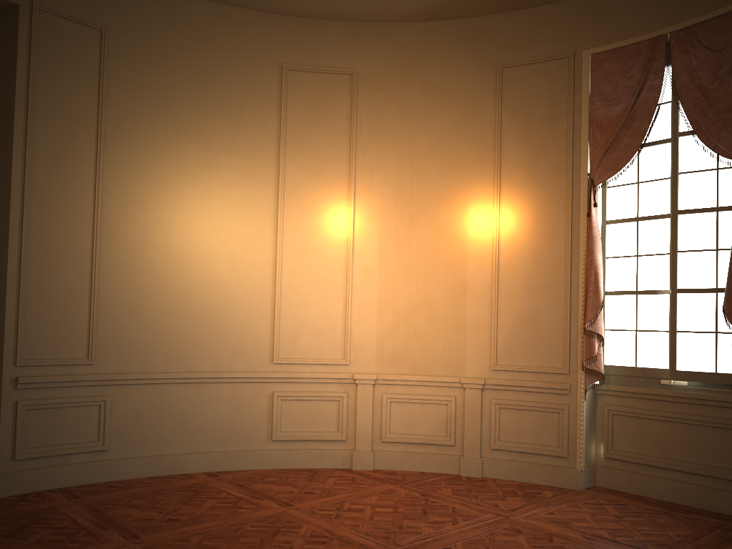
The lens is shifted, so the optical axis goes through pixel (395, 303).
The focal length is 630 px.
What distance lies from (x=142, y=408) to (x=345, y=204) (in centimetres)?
258

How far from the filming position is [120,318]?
5339 mm

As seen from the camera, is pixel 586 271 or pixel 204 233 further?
pixel 204 233

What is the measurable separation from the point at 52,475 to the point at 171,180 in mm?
2606

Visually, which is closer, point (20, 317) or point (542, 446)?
point (20, 317)

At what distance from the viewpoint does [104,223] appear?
5268 mm

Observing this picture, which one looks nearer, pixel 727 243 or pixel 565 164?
pixel 727 243

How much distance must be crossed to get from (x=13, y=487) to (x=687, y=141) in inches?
229

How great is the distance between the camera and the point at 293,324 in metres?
5.94

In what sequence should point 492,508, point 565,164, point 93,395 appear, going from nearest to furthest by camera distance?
point 492,508, point 93,395, point 565,164

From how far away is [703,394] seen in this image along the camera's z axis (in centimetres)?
487

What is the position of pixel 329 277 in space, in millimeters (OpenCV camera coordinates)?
(-619, -254, 6002)

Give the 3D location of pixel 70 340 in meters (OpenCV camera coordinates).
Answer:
(-2.61, 0.30, 5.09)

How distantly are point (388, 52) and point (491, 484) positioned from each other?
162 inches

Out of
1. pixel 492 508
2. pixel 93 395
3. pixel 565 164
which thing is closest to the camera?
pixel 492 508

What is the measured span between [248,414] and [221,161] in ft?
7.64

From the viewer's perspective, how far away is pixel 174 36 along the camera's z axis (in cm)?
562

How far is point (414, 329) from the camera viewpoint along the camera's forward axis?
19.5ft

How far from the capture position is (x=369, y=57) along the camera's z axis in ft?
20.0

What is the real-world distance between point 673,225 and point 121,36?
190 inches

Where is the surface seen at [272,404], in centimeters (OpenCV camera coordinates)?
(-114, 93, 588)

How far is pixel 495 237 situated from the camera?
578 cm

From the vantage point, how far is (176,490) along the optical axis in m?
5.01
